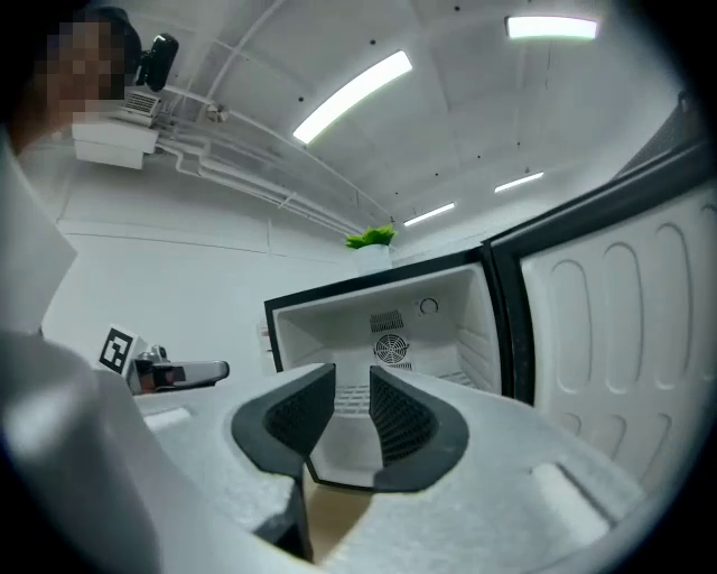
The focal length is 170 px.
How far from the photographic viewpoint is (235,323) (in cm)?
175.1

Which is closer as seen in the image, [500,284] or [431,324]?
[500,284]

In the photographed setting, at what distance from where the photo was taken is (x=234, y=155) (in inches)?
64.01

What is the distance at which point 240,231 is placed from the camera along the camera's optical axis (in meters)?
2.041

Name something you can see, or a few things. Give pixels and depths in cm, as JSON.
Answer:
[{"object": "shelf", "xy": [350, 396], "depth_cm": 40.2}]

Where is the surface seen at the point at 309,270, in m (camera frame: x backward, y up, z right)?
(-2.974, 0.248, -0.851)

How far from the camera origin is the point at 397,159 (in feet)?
9.828

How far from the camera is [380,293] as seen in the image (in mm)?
276

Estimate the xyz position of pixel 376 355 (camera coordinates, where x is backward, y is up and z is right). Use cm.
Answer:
(-45.3, -20.1, 5.6)

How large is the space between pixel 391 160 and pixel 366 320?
3734 mm

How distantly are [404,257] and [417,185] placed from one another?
228.7 cm

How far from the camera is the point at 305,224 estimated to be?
317.0 cm

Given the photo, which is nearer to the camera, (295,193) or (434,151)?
(295,193)

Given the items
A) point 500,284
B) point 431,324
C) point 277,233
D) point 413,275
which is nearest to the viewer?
point 500,284

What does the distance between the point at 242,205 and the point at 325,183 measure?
161.8 cm

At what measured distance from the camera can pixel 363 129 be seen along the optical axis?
2210mm

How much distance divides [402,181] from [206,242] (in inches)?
161.27

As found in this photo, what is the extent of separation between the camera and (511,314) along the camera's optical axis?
0.162 metres
